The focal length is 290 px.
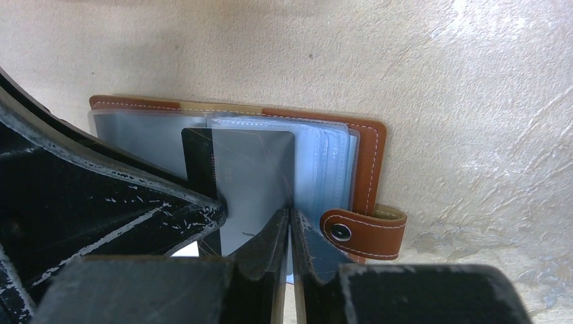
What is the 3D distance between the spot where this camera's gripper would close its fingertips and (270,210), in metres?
0.010

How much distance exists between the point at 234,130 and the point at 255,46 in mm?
40

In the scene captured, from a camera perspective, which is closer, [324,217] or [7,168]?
[7,168]

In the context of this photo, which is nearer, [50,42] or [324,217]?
[324,217]

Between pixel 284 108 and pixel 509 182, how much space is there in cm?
10.2

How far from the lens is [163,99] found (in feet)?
0.518

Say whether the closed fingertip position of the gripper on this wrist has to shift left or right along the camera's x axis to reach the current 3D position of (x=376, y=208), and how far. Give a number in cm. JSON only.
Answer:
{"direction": "right", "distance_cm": 4.2}

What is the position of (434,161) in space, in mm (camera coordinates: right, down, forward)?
(62, -2, 127)

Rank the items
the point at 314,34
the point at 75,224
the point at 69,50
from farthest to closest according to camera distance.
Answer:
1. the point at 69,50
2. the point at 314,34
3. the point at 75,224

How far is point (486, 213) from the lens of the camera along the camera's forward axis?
128 millimetres

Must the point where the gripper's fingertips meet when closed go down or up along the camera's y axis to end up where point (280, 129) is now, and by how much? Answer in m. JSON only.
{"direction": "up", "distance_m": 0.043}

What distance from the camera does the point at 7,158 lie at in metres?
0.081

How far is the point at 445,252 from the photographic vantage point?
141 millimetres

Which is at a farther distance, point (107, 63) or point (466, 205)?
point (107, 63)

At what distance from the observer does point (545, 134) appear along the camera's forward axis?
11.1 cm

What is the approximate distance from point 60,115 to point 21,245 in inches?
5.08

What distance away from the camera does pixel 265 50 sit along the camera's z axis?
0.432 feet

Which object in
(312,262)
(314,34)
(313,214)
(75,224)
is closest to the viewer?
(312,262)

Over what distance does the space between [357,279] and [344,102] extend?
0.107 metres

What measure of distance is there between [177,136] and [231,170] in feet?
0.110

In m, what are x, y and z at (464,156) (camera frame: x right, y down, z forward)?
(0.073, -0.004, 0.123)

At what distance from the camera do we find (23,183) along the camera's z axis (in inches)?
3.45

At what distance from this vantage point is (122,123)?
0.153 metres

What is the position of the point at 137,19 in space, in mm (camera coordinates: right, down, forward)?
(-77, -74, 145)

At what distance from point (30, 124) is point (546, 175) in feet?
0.585

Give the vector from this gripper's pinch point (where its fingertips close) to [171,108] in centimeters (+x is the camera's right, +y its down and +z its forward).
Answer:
(-6.2, -5.7, 0.6)

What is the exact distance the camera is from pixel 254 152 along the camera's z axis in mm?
142
